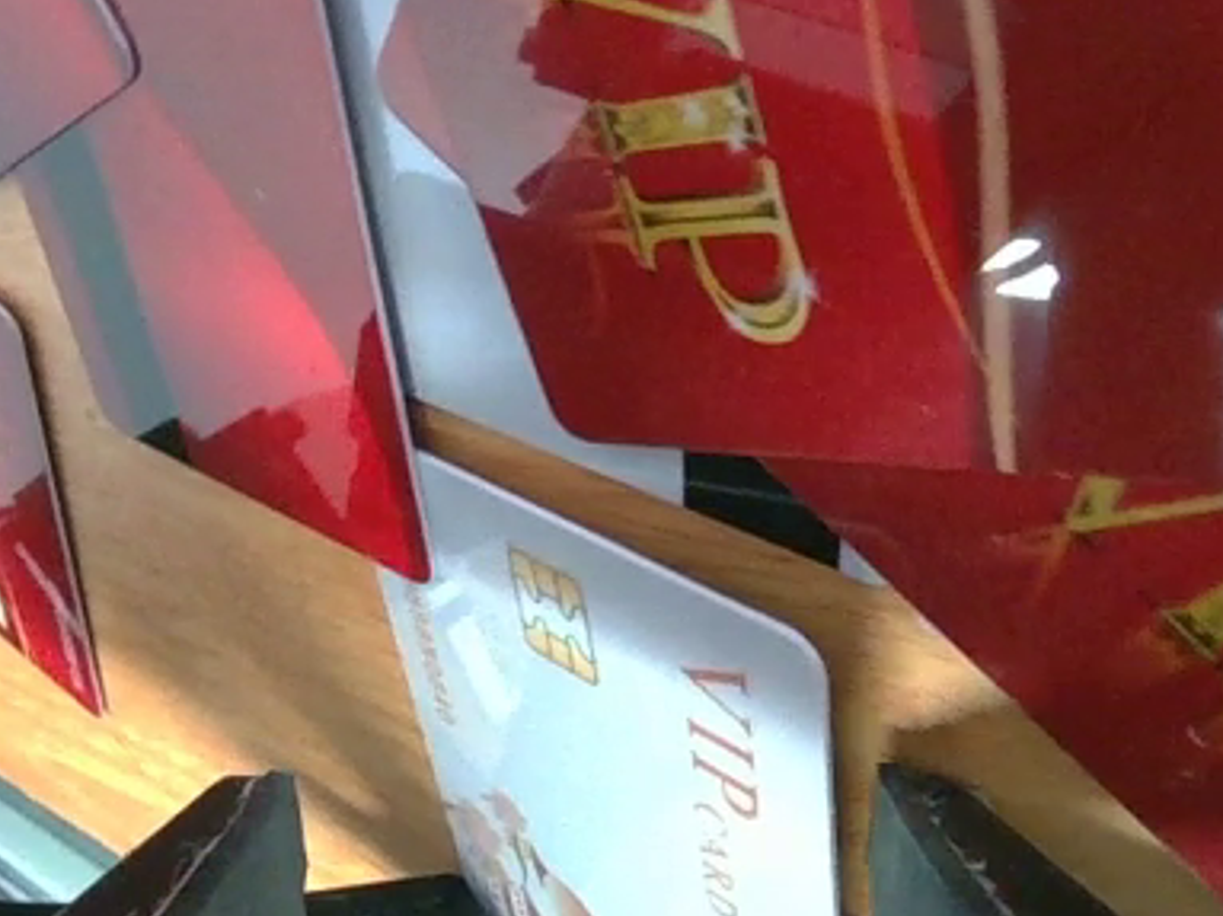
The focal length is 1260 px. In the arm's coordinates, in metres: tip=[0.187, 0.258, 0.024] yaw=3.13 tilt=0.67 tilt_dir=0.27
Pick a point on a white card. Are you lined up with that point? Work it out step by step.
White card: at (627, 726)
Going straight down, the gripper lands at: (692, 721)
Error right in the picture ≈ -0.007 m
Error up in the picture ≈ -0.005 m
Picture right, in the arm's axes = (cos(yaw), sin(yaw)) = (cos(3.13), sin(3.13)) = (-1.000, 0.012)
Picture up, in the arm's axes = (-sin(yaw), cos(yaw)) = (-0.012, -1.000)
Move = error right × picture right + error up × picture up = -0.007 × (-1.000, 0.012) + (-0.005) × (-0.012, -1.000) = (0.007, 0.005) m
Goal = tip + move = (0.187, 0.258) + (0.007, 0.005) = (0.194, 0.263) m
Length of the move = √(0.007² + 0.005²) = 0.009 m
Lined up (within 0.02 m)? 0.009 < 0.02, so yes
